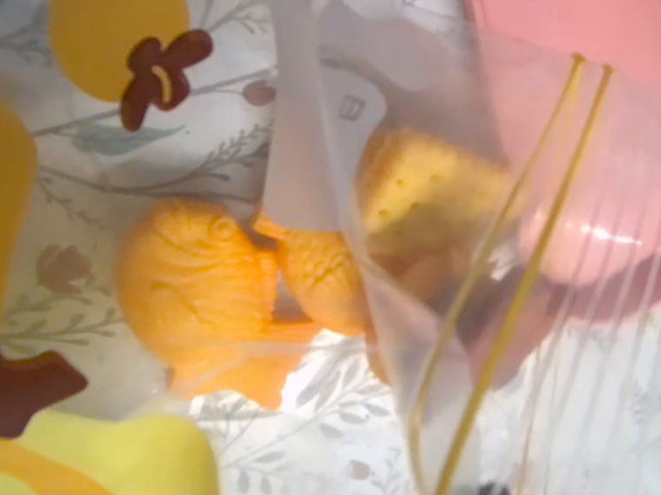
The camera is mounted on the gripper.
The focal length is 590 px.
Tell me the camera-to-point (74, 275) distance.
166 millimetres
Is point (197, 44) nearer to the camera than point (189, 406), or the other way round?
point (197, 44)
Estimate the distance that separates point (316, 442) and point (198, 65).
109 millimetres
